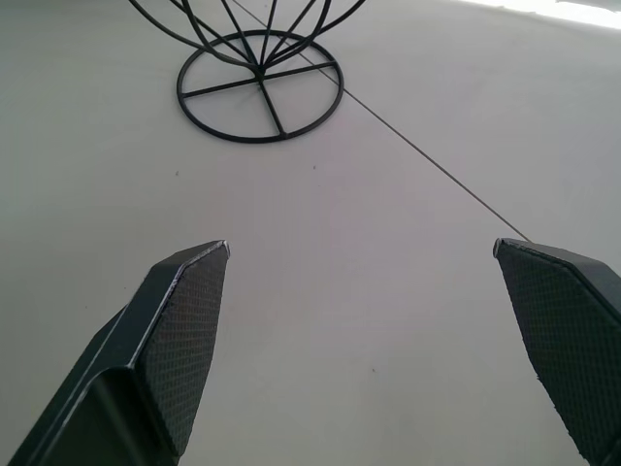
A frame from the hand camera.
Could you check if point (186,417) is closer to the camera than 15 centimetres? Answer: Yes
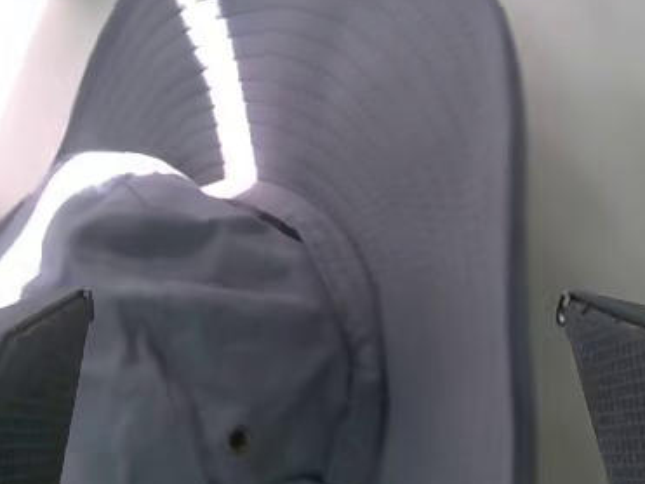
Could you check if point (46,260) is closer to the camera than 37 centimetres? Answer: Yes
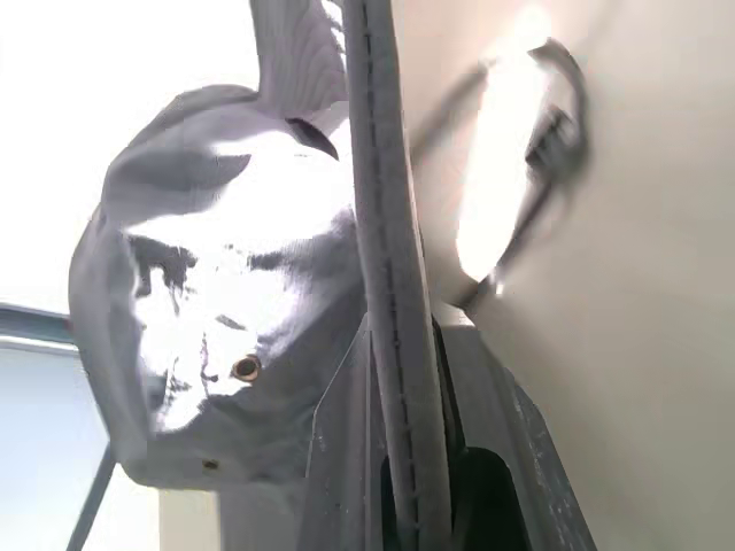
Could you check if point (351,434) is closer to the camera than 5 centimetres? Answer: No
